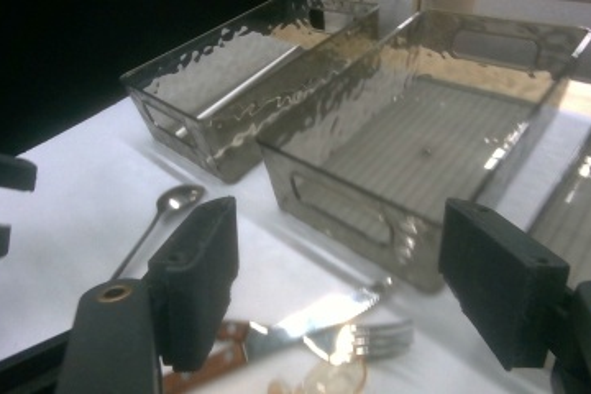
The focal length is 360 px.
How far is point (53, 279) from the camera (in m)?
0.29
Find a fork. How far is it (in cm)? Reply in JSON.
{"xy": [342, 343], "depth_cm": 22.5}
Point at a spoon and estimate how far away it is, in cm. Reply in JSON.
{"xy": [183, 196], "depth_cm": 33.1}
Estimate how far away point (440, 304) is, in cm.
23.4
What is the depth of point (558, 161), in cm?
30.4
